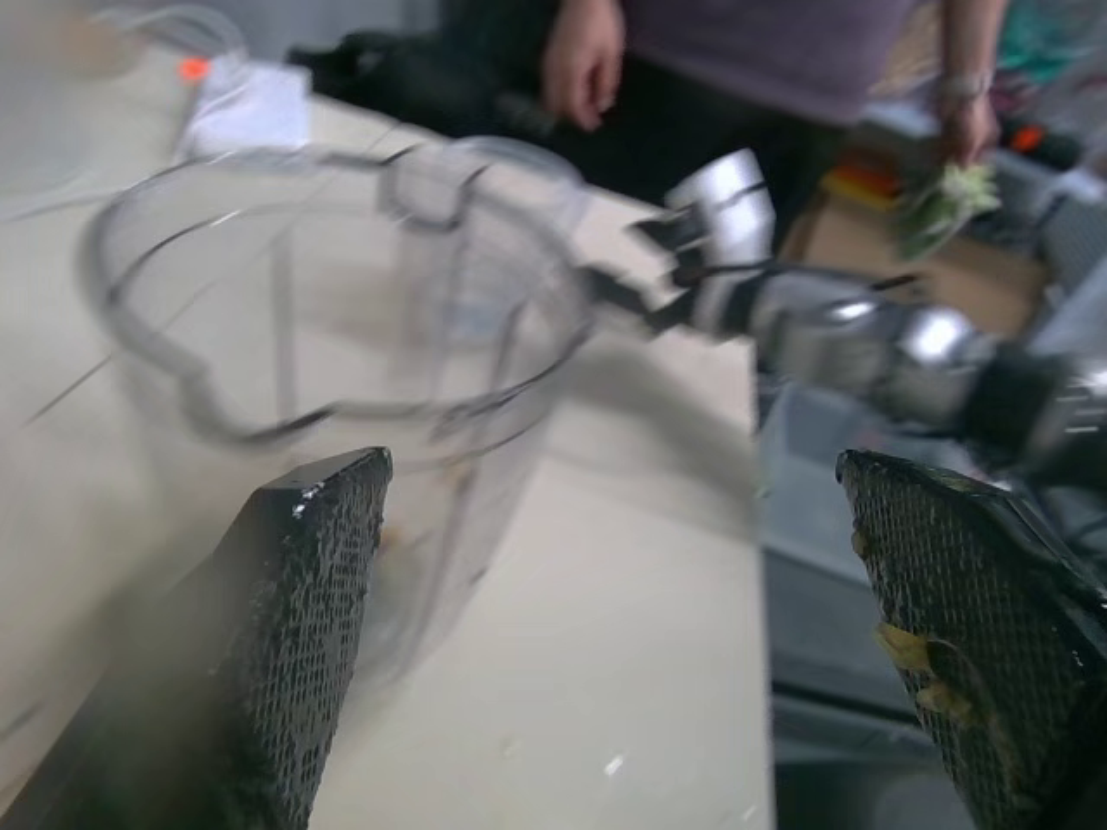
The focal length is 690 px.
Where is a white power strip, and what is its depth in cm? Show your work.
Position in the image: (251, 104)
Opposite edges: (194, 108), (308, 108)
Size in the image = 308 - 194 = 114 px
True size ≈ 9.7 cm
Depth = focal length × true size / size in the image = 690 × 9.7 / 114 = 58.7 cm
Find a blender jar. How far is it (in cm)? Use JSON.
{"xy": [282, 294], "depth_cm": 24.6}
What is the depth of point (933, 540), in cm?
7.7
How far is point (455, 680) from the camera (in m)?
0.29
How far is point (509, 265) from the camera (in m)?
0.23
